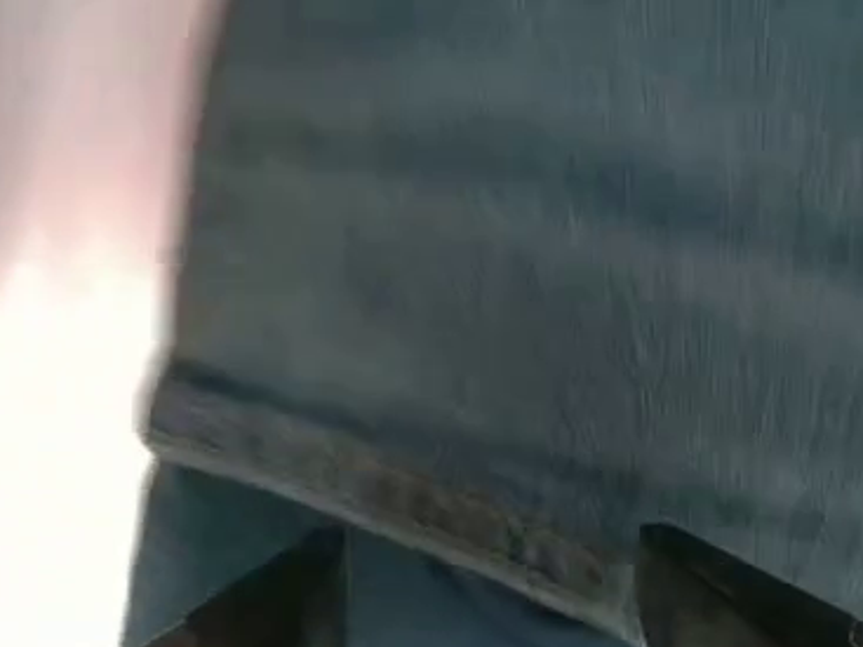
> What's the horizontal offset of the denim at column 687, row 262 from the tool tip in this view, in cm? Return JSON. Use signs: + is right.
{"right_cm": 3.7}
> Does the hand have to go higher or lower in its camera image to point at the denim at column 687, row 262? Return JSON.
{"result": "up"}
> If the end effector travels 9 cm straight along where it's pointed, does it stop short of the denim at column 687, row 262? Return JSON.
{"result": false}
